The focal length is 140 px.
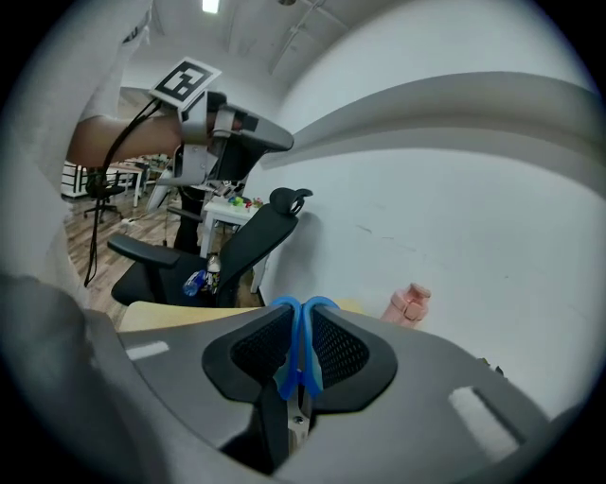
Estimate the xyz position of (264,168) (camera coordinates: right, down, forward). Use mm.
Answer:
(-652, -1141, 2203)

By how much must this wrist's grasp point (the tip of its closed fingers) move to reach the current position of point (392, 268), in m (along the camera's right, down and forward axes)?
(0.293, 0.050, 0.308)

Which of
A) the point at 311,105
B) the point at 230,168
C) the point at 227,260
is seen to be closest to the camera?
the point at 230,168

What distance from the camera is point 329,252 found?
670 mm

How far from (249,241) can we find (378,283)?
59.8 cm

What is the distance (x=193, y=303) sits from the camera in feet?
1.797

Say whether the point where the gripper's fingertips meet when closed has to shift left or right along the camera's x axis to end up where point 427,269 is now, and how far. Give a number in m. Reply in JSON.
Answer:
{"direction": "right", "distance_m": 0.355}

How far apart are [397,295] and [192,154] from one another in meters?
0.414

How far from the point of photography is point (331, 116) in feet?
1.977

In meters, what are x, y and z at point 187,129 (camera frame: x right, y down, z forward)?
(-0.129, -0.121, 0.110)

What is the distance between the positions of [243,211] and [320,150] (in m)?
0.807

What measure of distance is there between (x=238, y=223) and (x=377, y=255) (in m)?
1.023

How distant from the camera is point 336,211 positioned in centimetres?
68.0

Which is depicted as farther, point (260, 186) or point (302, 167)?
point (260, 186)

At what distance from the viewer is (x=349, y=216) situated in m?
0.605

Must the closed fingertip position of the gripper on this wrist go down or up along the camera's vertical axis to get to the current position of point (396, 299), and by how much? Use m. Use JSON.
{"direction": "down", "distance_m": 0.077}

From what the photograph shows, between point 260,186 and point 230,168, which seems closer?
point 230,168

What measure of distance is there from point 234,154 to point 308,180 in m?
0.849

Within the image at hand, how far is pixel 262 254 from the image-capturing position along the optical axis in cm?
56.2

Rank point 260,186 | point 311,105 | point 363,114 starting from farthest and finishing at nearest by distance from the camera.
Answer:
point 260,186
point 311,105
point 363,114

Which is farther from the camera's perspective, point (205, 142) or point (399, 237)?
point (399, 237)

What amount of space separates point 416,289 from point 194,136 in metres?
0.426

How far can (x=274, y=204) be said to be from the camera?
0.811 m

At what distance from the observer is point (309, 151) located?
1.031 m

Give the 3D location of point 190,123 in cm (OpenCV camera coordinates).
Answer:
(-12.5, -12.6, 10.8)

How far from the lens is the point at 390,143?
46.9cm

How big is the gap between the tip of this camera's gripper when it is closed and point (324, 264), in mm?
596
